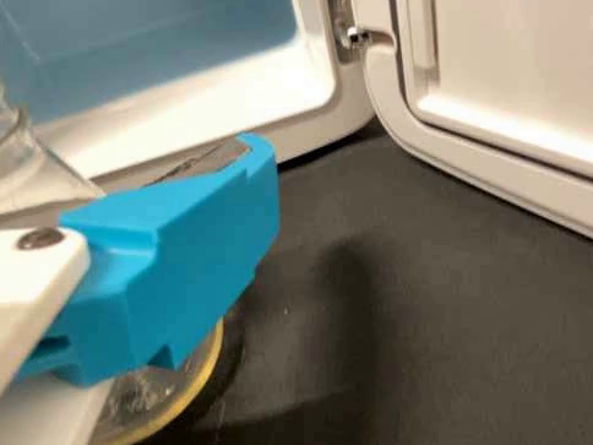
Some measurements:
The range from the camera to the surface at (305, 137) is 0.276m.
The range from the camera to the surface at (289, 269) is 0.222m.
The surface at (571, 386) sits 0.149m from the camera.
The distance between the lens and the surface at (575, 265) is 0.184m.
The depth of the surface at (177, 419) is 0.174m.
